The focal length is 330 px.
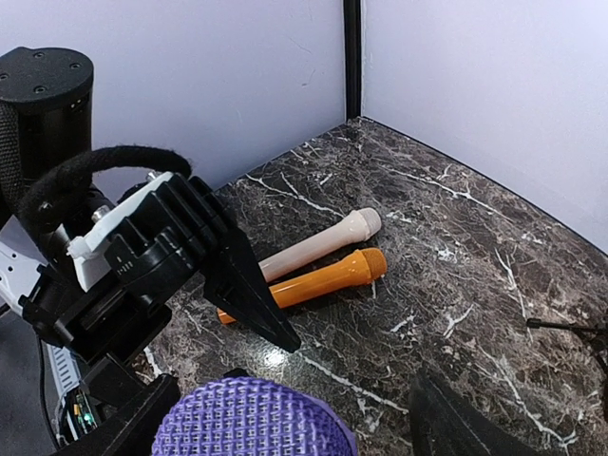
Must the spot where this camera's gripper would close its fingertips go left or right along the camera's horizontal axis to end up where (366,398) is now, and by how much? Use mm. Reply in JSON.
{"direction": "right", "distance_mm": 82}

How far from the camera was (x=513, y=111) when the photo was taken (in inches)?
19.29

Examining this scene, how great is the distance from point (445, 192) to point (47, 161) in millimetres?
600

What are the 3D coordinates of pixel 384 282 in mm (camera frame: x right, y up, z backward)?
(126, -76, -446)

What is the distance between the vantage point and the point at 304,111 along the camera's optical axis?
737 mm

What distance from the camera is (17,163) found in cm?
11.6

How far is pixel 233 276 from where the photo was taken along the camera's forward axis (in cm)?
17.1

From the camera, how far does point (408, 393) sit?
13.13 inches

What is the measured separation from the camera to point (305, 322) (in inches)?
16.36

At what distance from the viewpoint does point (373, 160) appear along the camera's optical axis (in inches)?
25.70

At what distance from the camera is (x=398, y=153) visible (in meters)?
0.664

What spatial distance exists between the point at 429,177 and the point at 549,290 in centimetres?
31.4

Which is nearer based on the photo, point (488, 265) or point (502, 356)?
point (502, 356)

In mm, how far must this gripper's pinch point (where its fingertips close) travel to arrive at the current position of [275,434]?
39

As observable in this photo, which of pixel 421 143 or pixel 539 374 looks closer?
pixel 539 374

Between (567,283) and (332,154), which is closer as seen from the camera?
(567,283)

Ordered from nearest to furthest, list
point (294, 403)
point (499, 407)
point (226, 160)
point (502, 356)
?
point (294, 403) → point (499, 407) → point (502, 356) → point (226, 160)

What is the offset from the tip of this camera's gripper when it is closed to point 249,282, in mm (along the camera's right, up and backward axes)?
(-25, 23, -77)

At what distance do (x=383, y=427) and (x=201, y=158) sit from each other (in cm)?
55.5

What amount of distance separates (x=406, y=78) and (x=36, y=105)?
2.360 ft

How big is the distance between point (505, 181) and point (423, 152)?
19.3 centimetres

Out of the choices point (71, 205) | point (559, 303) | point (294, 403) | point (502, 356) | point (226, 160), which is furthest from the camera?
point (226, 160)

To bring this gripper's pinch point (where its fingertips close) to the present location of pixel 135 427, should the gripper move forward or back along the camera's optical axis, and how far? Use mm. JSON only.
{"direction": "back", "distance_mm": 33}

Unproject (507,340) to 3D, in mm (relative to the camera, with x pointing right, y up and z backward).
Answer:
(286, -150, -356)

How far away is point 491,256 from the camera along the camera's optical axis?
0.454 metres

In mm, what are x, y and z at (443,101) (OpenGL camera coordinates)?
(314, 271, -608)

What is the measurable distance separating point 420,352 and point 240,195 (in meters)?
0.416
